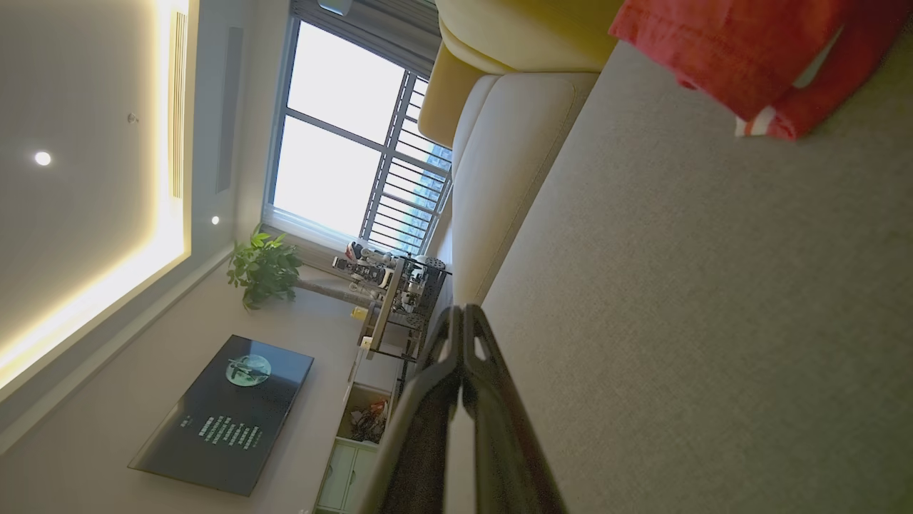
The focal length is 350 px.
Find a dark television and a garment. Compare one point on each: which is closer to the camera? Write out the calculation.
Dark television: pixel (221, 414), depth ≈ 250.0 cm
Garment: pixel (742, 58), depth ≈ 15.0 cm
Compare the depths: 15.0 < 250.0
Answer: garment
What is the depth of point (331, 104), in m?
3.675
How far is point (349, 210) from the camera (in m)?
4.249
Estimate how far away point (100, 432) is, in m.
2.219
